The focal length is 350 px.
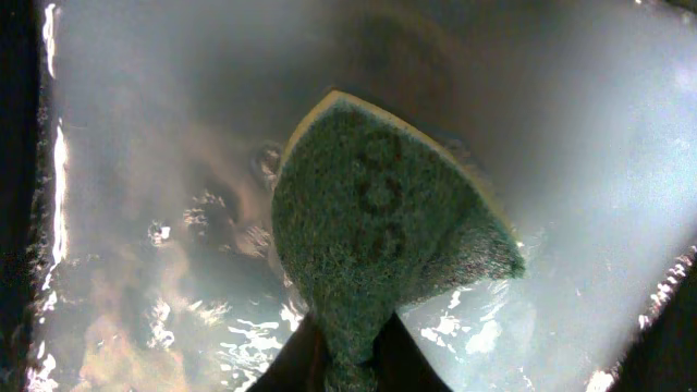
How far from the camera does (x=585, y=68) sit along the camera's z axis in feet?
0.276

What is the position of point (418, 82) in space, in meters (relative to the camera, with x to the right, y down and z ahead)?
(0.016, -0.027, 0.083)

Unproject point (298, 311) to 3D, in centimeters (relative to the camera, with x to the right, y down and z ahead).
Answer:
(-1.5, 3.2, 9.9)

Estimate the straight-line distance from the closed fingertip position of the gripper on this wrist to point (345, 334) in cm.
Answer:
2.2

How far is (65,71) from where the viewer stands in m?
0.076

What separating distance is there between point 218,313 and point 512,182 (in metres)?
0.087

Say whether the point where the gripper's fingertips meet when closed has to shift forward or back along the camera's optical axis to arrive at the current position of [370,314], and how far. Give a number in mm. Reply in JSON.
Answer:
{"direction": "back", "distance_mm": 22}

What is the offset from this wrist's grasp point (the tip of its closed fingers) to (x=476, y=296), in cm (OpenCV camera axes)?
(3.7, -0.5, 0.6)

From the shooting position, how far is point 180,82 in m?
0.078

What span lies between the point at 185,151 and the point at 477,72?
0.071 metres

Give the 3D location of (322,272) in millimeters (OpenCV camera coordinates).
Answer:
(-6, 16, 74)

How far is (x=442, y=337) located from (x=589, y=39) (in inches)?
3.42

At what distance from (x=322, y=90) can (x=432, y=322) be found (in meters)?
0.072

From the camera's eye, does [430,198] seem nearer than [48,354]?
Yes

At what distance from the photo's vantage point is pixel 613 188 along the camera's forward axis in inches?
3.72

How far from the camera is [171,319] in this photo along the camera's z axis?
0.317 ft

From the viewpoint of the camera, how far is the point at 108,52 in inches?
2.96

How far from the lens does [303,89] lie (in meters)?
0.081

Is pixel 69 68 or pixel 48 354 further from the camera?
pixel 48 354

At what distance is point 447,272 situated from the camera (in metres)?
0.080

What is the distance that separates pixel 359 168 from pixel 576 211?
0.065 metres

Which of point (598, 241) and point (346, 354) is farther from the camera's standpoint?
point (598, 241)

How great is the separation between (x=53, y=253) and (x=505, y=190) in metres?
0.117

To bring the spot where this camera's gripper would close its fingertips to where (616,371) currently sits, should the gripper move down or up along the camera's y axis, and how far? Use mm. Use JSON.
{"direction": "down", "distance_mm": 23}

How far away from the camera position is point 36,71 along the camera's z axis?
0.073 m
